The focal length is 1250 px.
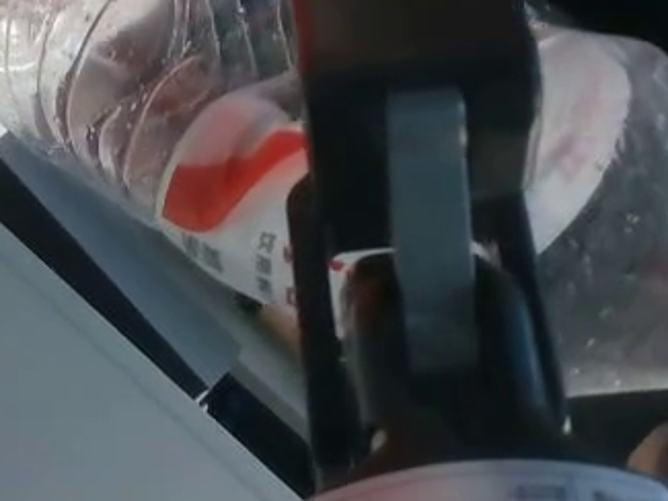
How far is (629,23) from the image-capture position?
1.821 metres

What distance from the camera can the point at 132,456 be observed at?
3.756ft

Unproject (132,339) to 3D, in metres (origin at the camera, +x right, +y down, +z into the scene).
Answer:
(-0.199, 0.089, 1.224)

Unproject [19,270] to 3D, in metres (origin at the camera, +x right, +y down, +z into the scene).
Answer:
(-0.310, 0.019, 1.213)

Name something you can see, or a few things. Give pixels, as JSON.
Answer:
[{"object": "bottle", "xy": [112, 44]}]

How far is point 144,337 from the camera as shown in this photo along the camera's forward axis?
48.83 inches

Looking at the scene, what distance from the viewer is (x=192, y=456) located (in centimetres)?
115.0

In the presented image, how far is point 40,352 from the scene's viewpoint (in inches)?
46.41

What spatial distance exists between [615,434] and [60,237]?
833 mm

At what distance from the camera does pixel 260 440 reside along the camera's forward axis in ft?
3.882

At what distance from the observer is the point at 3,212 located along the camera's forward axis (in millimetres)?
1272

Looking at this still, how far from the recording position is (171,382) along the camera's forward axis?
1181 mm
